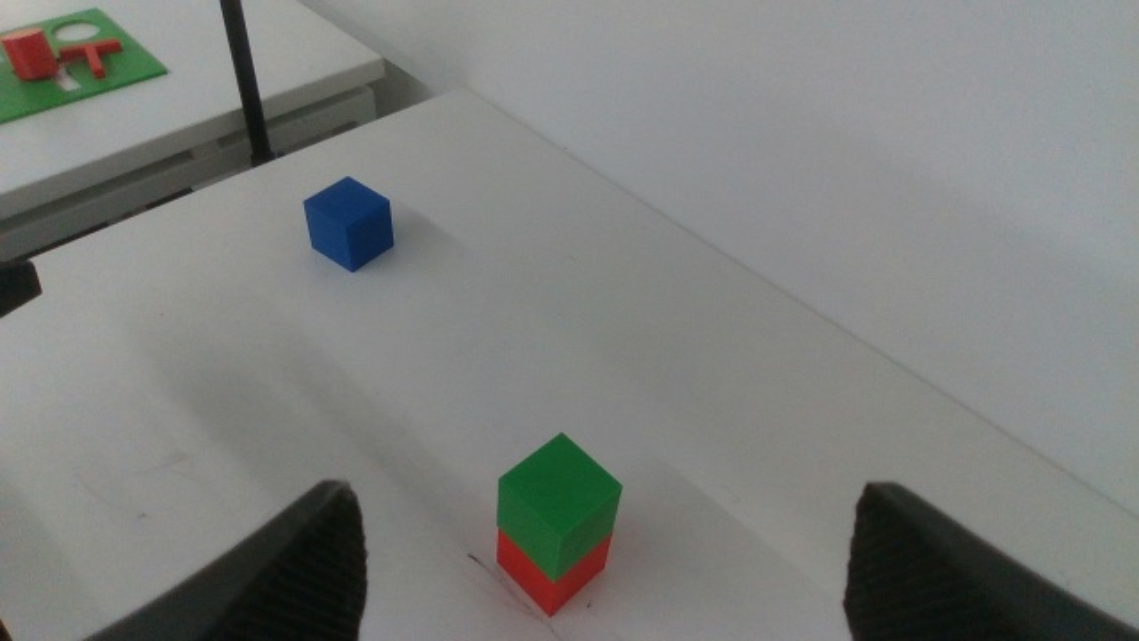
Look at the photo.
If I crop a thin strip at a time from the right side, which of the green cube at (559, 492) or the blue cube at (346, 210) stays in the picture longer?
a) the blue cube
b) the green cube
a) the blue cube
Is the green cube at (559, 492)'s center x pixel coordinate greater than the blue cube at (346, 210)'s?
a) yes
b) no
a) yes
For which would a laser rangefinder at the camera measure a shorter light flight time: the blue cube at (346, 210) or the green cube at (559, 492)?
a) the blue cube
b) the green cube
b) the green cube
